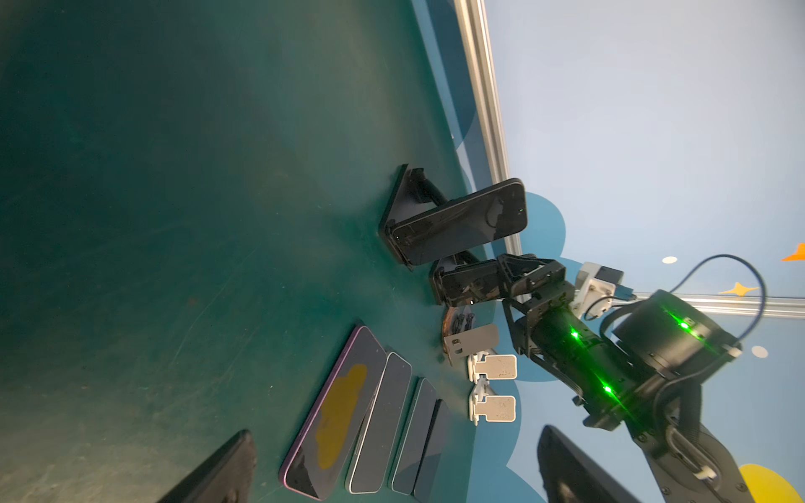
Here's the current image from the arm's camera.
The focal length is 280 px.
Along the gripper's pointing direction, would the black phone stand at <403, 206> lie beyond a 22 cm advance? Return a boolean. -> True
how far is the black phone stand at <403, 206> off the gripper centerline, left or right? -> Right 0.8 cm
